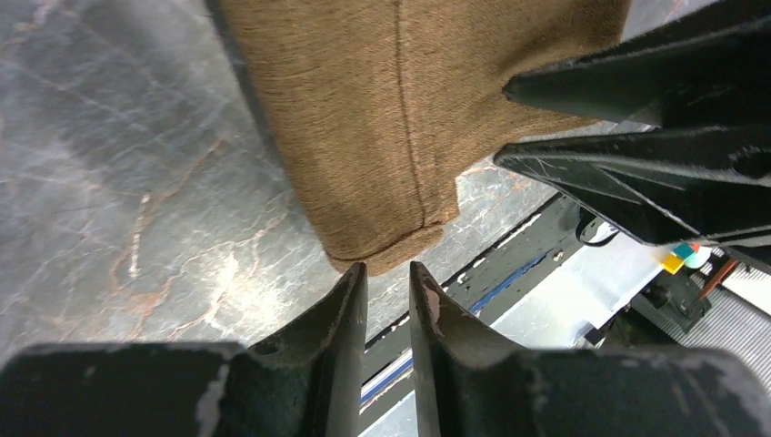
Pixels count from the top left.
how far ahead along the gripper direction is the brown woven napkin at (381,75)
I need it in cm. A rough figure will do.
The brown woven napkin at (381,75): 4 cm.
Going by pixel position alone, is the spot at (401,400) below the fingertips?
Yes.
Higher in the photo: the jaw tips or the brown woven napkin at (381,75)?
In the photo, the brown woven napkin at (381,75) appears higher than the jaw tips.
